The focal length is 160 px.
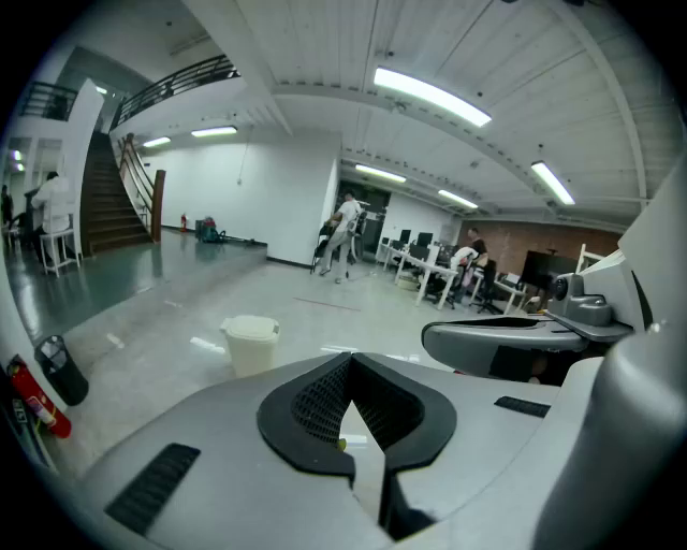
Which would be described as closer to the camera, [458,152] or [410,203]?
[458,152]

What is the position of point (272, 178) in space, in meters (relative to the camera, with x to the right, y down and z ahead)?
(-1.496, -1.904, 2.778)

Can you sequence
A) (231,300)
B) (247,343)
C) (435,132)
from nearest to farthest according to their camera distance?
1. (247,343)
2. (231,300)
3. (435,132)

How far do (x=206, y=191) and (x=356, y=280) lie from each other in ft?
12.819

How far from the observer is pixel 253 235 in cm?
306.2

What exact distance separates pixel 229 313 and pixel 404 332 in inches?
73.40

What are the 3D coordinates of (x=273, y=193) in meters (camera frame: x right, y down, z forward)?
(-1.476, -1.607, 2.864)

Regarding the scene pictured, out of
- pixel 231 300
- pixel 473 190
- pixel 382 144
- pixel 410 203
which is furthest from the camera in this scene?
pixel 410 203

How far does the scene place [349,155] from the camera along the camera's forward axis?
10.732 ft

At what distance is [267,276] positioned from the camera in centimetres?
244.1

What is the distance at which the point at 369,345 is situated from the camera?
56.62 inches

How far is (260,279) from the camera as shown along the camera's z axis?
7.413ft

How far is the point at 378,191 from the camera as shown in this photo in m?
4.880

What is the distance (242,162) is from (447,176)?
4619 millimetres

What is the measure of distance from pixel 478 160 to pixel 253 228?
4540 mm

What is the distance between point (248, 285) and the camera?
78.62 inches

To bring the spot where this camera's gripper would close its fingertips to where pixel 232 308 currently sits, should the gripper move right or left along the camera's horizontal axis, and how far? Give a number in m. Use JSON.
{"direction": "left", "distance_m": 1.176}

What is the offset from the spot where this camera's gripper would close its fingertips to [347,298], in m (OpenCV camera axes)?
(-0.013, 0.288, 2.237)

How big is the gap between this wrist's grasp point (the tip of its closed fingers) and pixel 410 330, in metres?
1.970

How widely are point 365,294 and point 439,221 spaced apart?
4.484 m

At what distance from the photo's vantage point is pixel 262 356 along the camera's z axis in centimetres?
73.7

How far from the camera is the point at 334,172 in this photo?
316.6 cm

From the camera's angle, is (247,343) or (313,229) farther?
(313,229)

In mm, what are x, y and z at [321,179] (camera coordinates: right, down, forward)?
(-504, -1832, 2854)

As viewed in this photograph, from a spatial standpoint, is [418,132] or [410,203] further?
[410,203]

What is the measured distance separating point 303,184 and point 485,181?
3.912 m

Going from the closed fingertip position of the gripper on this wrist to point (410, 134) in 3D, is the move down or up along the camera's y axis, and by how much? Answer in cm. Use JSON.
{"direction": "up", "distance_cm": 244.9}
